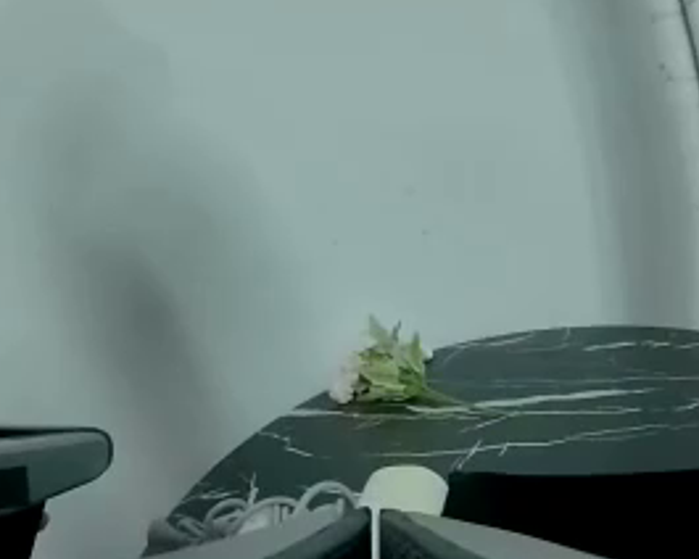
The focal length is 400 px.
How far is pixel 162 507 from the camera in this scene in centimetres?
51.7

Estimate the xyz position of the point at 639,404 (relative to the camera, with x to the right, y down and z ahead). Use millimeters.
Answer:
(318, 132, 359)

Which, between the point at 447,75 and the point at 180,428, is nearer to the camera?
the point at 180,428

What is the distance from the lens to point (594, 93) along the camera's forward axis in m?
0.859

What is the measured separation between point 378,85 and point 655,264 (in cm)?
77.0

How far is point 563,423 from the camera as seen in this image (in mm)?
375

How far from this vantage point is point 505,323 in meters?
0.773

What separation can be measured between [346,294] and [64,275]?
1.365 feet

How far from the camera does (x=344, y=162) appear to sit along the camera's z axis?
64.9cm

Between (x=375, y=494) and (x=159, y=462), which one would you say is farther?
(x=159, y=462)

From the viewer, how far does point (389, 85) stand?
0.674 metres

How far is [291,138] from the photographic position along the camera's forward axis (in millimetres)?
615

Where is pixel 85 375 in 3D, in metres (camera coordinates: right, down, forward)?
(-0.364, 0.124, 0.489)

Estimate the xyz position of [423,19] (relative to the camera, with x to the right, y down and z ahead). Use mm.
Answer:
(132, -499, 696)

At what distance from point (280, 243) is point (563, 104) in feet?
2.397

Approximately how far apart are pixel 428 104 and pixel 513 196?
0.254m

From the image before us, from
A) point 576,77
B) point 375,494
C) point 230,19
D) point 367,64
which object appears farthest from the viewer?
point 576,77

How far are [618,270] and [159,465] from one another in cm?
109.5

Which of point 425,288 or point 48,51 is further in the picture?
point 425,288

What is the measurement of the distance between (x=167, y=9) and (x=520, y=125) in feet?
2.245

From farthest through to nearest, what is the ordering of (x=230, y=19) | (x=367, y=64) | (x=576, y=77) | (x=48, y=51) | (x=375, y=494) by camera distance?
(x=576, y=77), (x=367, y=64), (x=230, y=19), (x=48, y=51), (x=375, y=494)

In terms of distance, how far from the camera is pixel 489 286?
758mm

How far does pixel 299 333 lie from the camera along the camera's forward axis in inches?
24.52
